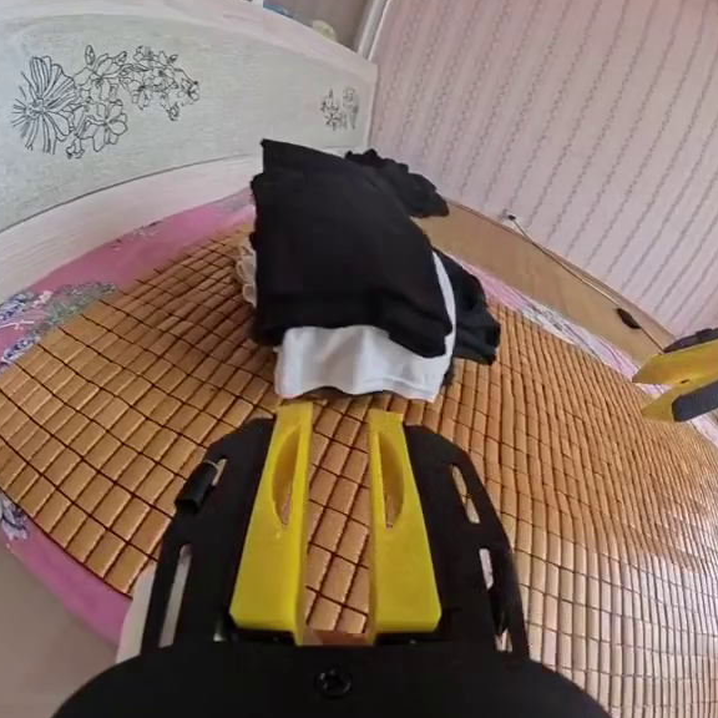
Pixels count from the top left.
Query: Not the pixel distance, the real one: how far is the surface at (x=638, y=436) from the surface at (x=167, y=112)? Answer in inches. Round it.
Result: 49 in
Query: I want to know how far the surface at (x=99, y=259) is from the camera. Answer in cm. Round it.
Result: 55 cm
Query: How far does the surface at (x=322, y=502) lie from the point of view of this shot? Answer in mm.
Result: 338 mm
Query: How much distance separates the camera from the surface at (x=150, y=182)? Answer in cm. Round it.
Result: 63 cm
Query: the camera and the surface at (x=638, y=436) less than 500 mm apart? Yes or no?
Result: no
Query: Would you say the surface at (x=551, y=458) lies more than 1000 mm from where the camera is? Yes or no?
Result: no
